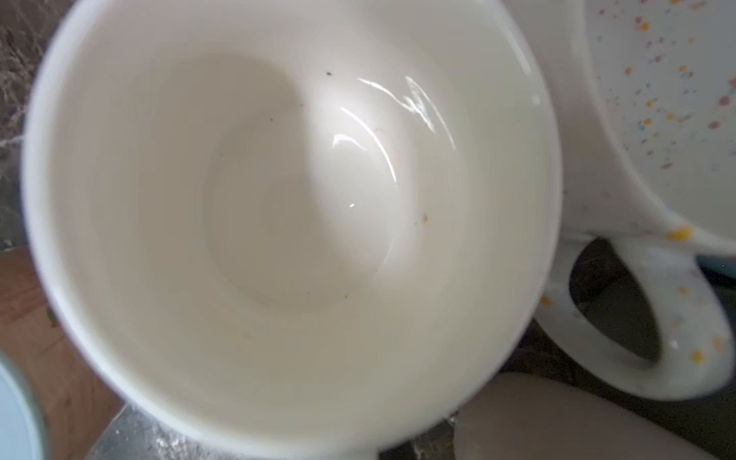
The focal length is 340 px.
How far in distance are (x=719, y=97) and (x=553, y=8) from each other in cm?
8.8

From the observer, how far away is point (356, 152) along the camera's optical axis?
109 mm

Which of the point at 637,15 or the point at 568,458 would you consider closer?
the point at 568,458

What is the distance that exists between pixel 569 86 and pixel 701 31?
90 millimetres

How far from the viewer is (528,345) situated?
18.0 centimetres

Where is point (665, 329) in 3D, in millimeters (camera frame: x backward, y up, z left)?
(-85, -20, -65)

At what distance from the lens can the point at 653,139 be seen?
0.403 feet

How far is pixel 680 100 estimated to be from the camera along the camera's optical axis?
11.9 cm

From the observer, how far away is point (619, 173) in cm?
6.6

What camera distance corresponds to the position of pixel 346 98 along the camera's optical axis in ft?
0.33

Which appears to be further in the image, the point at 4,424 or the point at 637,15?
the point at 637,15

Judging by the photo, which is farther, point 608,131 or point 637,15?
point 637,15

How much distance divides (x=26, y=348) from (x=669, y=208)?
14.0 centimetres

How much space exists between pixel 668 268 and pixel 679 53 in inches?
3.06

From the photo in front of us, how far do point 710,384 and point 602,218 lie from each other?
0.136 feet

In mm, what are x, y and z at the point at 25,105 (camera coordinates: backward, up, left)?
(-112, 43, 128)

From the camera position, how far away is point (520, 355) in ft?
0.59

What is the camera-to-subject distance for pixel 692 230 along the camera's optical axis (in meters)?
0.07

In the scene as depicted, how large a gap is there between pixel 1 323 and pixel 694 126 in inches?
7.77

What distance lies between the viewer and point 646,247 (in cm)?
8.4

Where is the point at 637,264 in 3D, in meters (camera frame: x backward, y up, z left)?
(-0.088, -0.007, -0.062)
